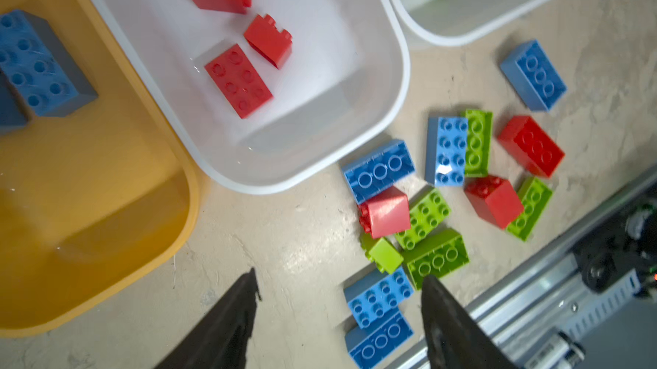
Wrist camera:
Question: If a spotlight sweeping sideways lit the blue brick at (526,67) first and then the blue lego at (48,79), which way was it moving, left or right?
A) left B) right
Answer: A) left

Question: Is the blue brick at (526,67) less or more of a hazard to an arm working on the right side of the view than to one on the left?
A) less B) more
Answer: B) more

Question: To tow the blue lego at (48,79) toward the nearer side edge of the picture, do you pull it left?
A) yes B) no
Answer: A) yes

